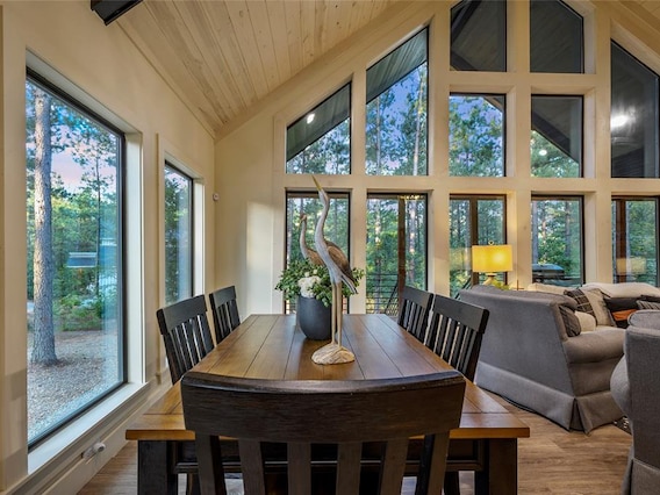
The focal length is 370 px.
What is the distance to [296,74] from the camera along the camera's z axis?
430 centimetres

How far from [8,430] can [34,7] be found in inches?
66.8

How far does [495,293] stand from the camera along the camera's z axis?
123 inches

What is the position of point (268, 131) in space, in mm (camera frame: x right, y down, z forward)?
(-733, -1380, 4338)

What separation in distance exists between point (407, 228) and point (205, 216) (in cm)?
245

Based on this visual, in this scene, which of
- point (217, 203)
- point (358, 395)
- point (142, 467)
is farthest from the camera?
point (217, 203)

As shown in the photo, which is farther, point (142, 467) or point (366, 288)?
point (366, 288)

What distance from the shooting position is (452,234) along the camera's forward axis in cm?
472

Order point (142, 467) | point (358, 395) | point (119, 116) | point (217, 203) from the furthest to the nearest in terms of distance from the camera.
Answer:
1. point (217, 203)
2. point (119, 116)
3. point (142, 467)
4. point (358, 395)

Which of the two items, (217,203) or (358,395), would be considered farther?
(217,203)

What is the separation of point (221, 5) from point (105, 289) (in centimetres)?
207

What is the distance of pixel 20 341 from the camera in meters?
1.39

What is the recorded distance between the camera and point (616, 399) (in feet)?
5.97

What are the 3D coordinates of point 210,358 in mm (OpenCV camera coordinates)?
(-477, 443, 1442)

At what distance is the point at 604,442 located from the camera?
2.46 m

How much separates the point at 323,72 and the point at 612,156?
3.92 meters

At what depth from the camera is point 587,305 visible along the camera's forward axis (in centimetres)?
364

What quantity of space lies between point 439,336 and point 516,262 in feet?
11.2

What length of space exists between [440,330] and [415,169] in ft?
10.5

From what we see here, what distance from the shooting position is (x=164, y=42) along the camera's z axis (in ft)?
8.10

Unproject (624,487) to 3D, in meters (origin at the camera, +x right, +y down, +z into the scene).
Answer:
(1.37, 1.12, 1.77)

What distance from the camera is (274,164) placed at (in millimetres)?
4341

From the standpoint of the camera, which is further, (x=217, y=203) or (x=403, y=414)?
(x=217, y=203)
